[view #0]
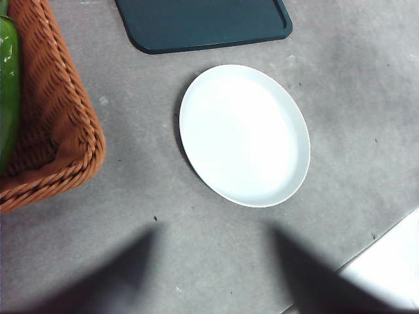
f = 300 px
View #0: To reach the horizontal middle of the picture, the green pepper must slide right.
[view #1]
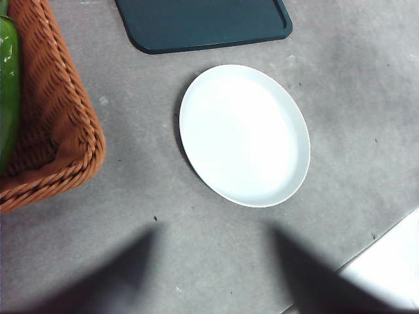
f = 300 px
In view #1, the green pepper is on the left.
